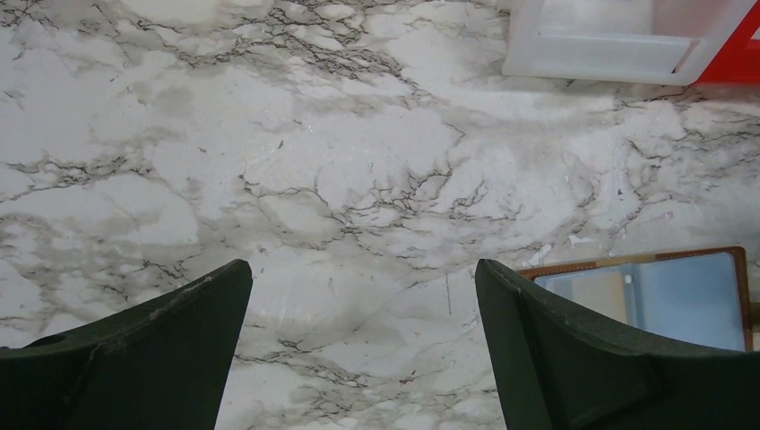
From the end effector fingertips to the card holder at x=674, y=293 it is 23.9 centimetres.
